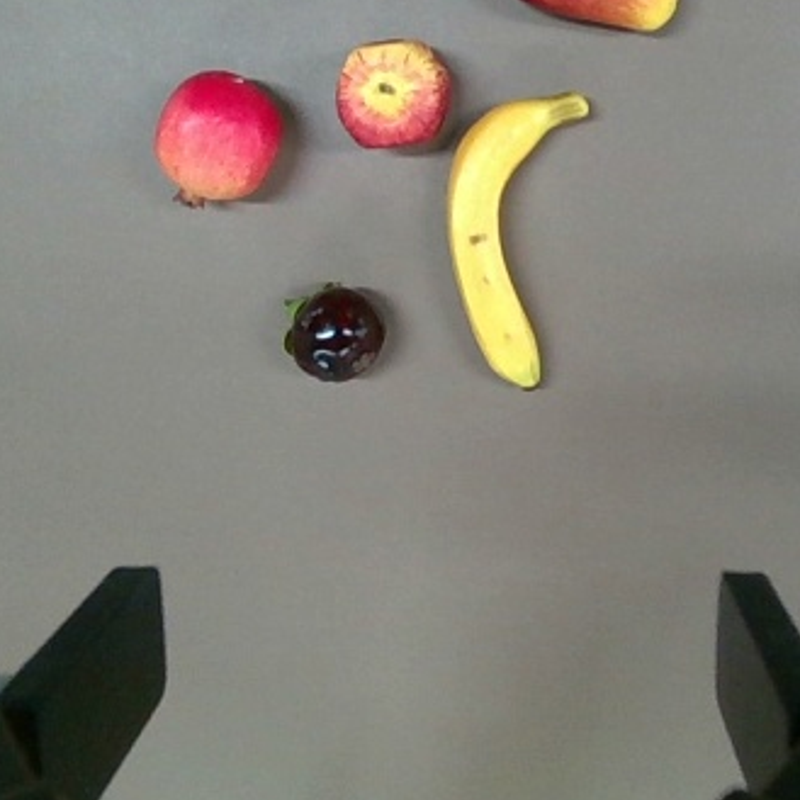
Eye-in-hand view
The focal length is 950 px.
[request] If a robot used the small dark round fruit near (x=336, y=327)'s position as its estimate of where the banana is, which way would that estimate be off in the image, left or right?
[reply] Left.
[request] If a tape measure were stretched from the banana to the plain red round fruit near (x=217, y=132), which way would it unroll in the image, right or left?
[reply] Left.
